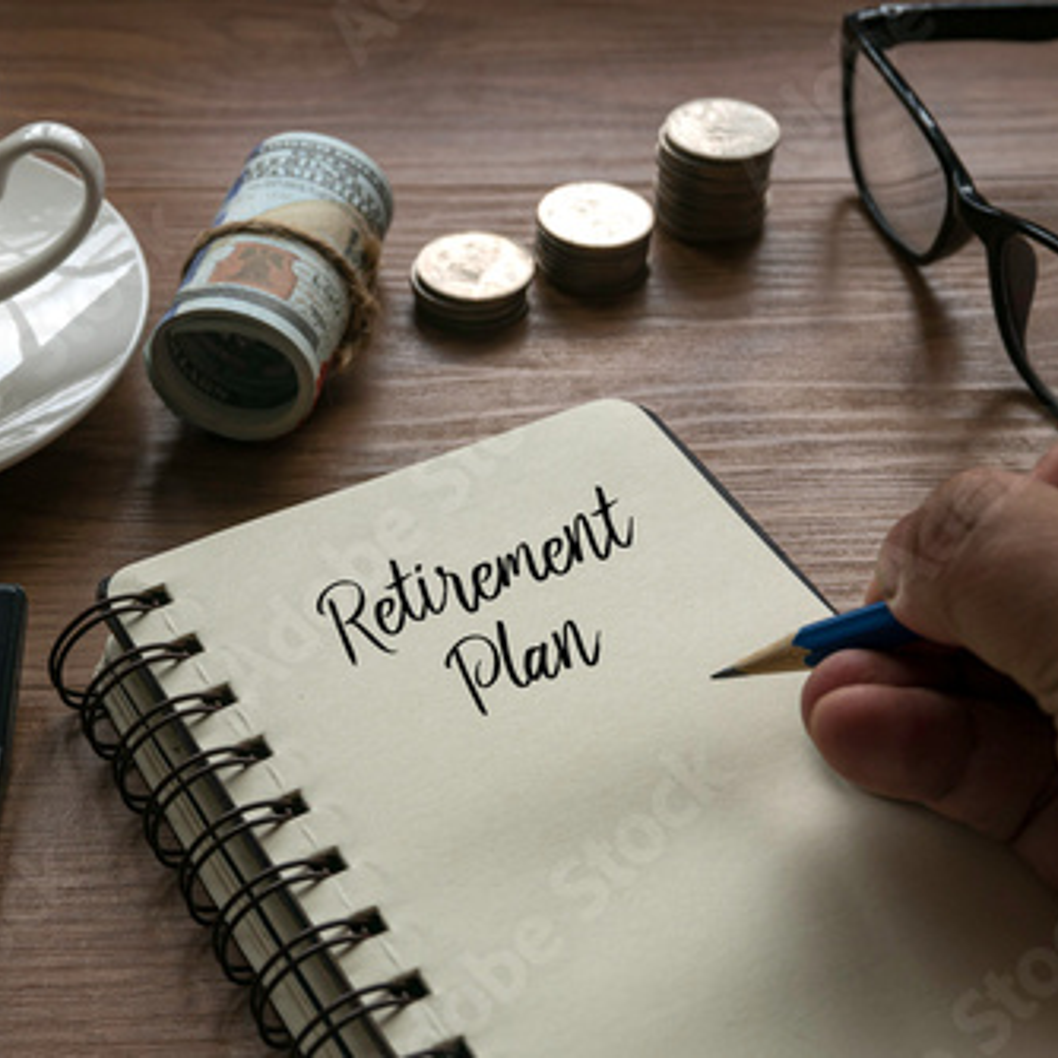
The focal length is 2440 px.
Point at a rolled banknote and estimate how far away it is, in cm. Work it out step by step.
Position in the image: (274, 289)
Opposite edges: (207, 429), (346, 144)
Apparent size = √((346 - 207)² + (429 - 144)²) = 317 px
Physical size ≈ 6.0 cm
Distance = focal length · physical size / apparent size = 2440 · 6.0 / 317 = 46.2 cm
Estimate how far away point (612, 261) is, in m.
0.494
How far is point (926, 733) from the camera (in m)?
0.377
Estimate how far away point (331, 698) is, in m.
0.398
